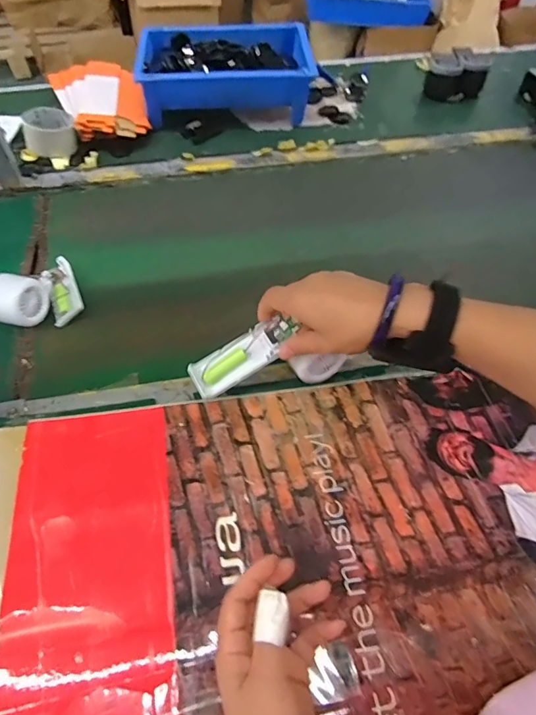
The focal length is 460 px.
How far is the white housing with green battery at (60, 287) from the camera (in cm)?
59.1
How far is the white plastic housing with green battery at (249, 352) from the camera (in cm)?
45.9
